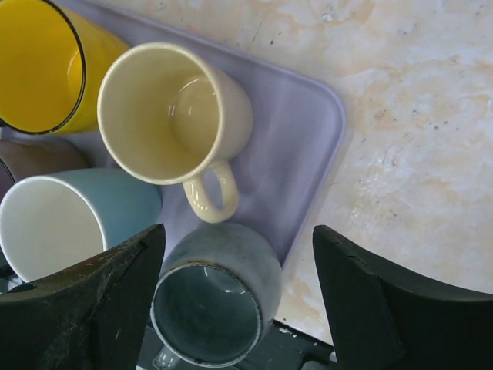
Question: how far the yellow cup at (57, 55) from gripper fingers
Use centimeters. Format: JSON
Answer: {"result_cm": 22.6}

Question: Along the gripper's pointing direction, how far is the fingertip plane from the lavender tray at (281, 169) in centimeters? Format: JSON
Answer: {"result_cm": 10.0}

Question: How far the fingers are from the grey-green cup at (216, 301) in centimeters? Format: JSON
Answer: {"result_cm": 14.3}

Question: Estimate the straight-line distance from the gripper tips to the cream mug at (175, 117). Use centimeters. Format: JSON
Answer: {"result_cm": 15.7}

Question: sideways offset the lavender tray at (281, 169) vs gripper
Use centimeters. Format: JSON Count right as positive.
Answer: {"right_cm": 3.4}

